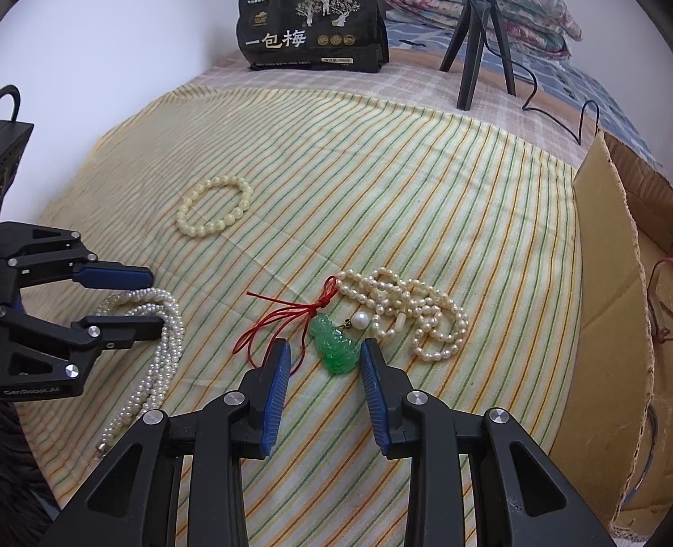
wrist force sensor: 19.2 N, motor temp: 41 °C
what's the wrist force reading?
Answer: 19.2 N
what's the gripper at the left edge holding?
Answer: It's holding a strand of white pearl-like beads.
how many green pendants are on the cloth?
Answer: There is one green pendant.
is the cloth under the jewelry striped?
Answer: Yes, it's striped.
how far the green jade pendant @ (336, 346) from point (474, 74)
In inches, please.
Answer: 12.5 inches.
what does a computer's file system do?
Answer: It organizes how files are stored and found on a drive.
